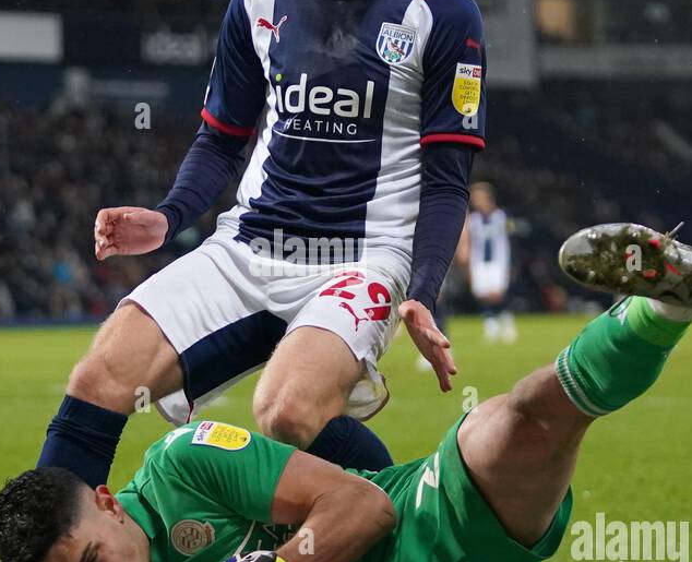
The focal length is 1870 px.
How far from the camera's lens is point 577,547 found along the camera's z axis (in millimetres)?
6950

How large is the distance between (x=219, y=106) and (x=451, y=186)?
0.77m

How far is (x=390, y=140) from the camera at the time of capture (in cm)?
511

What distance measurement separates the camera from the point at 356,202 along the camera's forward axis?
5060 mm

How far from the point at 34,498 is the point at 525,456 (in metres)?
1.05

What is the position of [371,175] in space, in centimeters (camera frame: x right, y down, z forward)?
(7, -29, 509)

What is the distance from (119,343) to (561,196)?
1356 inches

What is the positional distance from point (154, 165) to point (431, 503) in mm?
30192

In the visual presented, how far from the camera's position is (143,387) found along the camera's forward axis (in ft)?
15.3

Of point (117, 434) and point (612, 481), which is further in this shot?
point (612, 481)

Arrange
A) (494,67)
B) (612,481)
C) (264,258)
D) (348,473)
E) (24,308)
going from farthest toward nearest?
(494,67) → (24,308) → (612,481) → (264,258) → (348,473)

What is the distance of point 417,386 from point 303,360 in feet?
37.1

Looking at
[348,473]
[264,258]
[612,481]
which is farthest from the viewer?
[612,481]

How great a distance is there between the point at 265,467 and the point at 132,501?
387mm

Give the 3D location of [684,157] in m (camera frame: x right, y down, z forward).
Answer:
(7.70, -2.80, 42.78)

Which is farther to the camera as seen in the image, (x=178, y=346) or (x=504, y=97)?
(x=504, y=97)

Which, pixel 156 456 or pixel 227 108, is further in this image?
pixel 227 108

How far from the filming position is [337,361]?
15.2ft

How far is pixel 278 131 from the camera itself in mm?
5141

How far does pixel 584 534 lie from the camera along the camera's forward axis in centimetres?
718

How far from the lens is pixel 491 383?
51.0 ft

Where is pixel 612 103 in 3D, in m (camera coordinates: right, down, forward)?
(6.23, -4.16, 43.99)

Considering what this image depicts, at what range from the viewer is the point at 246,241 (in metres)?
5.05
